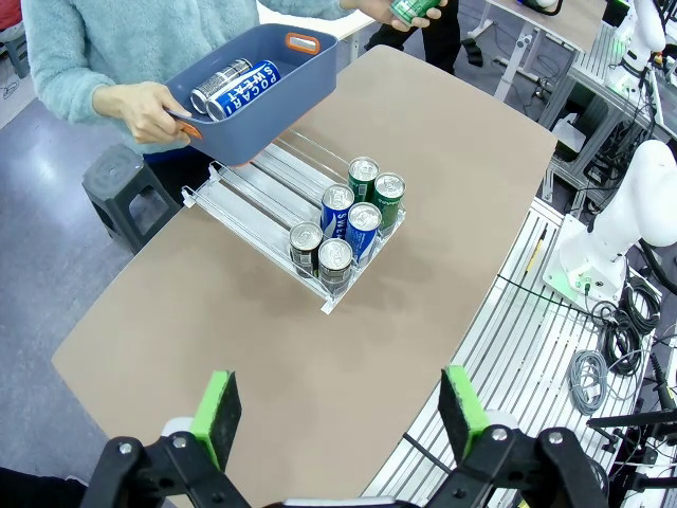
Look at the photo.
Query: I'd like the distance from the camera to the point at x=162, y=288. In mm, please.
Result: 661
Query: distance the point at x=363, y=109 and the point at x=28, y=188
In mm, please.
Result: 2169
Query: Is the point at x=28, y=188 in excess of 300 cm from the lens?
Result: no
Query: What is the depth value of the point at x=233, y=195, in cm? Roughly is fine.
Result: 75
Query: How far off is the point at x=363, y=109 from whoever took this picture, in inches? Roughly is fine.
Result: 35
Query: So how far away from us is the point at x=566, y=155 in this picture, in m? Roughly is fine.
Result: 1.82
